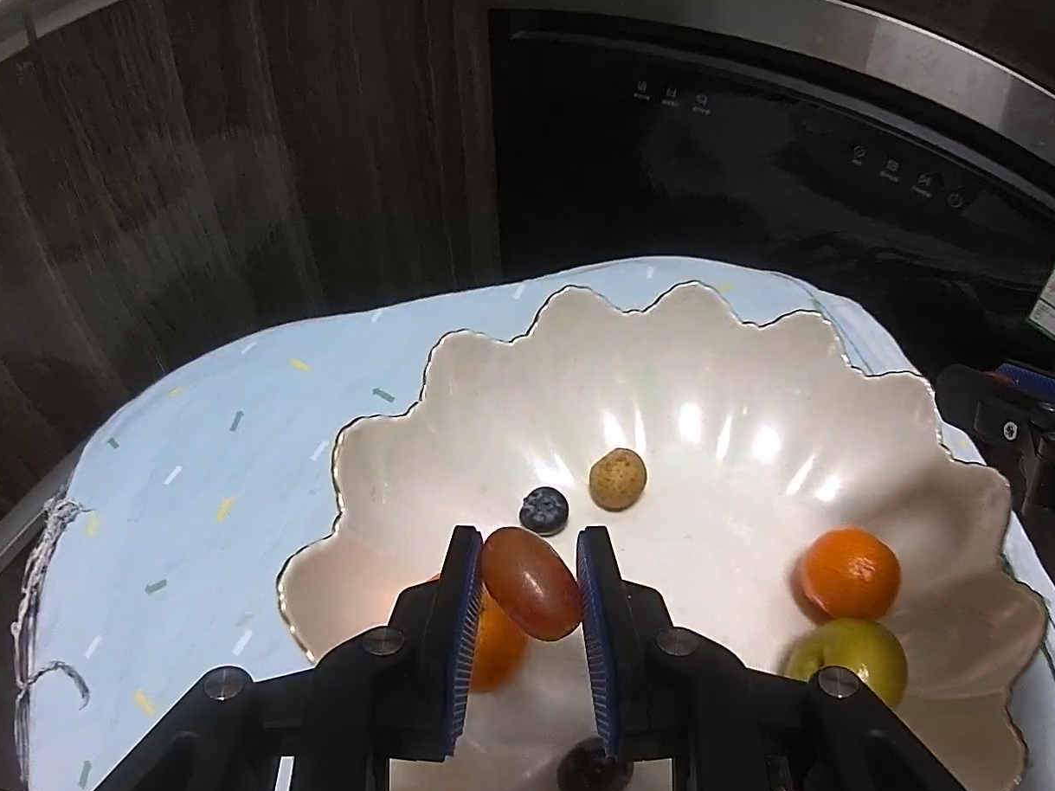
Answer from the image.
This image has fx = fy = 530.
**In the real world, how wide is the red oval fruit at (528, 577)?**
17mm.

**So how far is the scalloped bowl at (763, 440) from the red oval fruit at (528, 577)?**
179mm.

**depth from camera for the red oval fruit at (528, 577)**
108mm.

